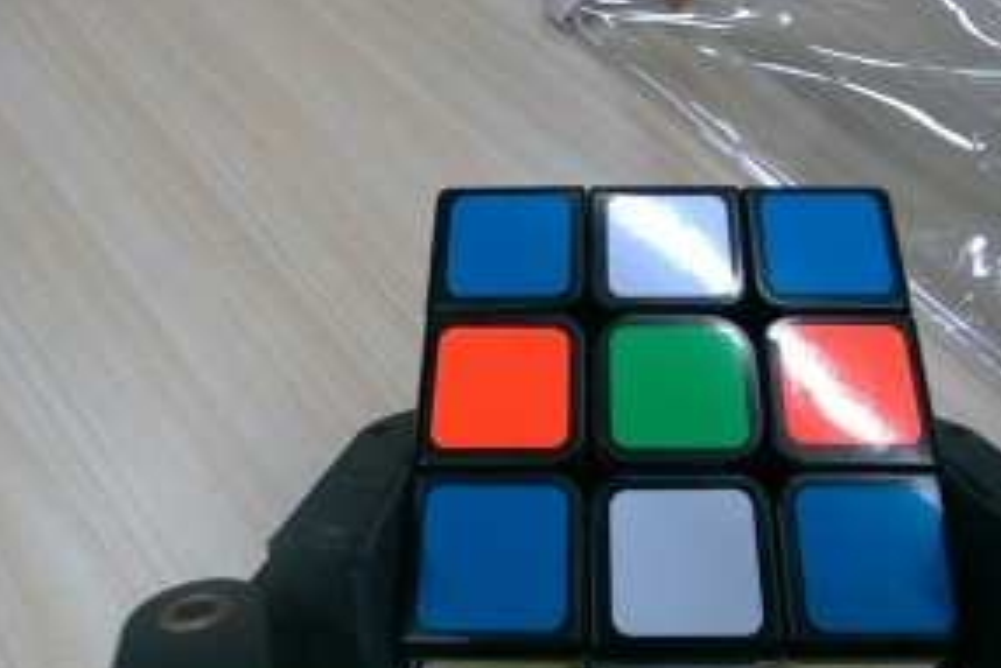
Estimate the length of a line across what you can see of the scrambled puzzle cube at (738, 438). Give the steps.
Real span ≈ 4.8 cm
Edge pixels: (418, 438), (929, 438)
Apparent span = 929 - 418 = 511 px
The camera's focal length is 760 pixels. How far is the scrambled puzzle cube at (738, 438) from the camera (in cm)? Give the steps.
Depth = focal length × real span / apparent span = 760 × 4.8 / 511 = 7.1 cm
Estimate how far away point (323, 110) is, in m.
0.193
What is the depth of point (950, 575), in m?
0.068
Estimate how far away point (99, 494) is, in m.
0.150
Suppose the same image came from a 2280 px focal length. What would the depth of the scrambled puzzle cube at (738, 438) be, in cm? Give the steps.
Depth = focal length × real span / apparent span = 2280 × 4.8 / 511 = 21.4 cm
